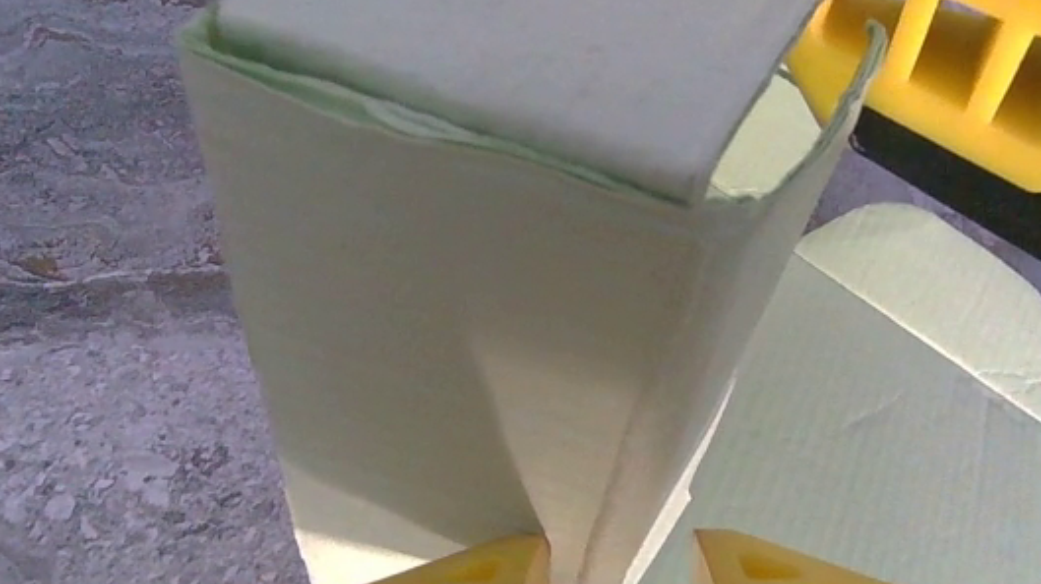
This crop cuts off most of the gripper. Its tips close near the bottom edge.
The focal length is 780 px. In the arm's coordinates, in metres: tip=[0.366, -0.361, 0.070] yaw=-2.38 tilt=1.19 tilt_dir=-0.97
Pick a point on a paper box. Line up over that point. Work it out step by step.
Paper box: at (518, 164)
Spot straight below the gripper: (614, 574)
Offset right in the picture ≈ -0.028 m
Offset up in the picture ≈ 0.004 m
Picture right, in the arm's axes = (cos(yaw), sin(yaw)) = (cos(-2.38), sin(-2.38)) = (-0.724, -0.690)
Picture up, in the arm's axes = (-sin(yaw), cos(yaw)) = (0.690, -0.724)
Move = offset right * picture right + offset up * picture up = -0.028 * (-0.724, -0.690) + 0.004 * (0.690, -0.724) = (0.023, 0.016) m
Goal = tip + move = (0.366, -0.361) + (0.023, 0.016) = (0.389, -0.345) m
Distance to move = sqrt(0.023^2 + 0.016^2) = 0.028 m
Lined up already (within 0.02 m)? 0.028 >= 0.02, so no
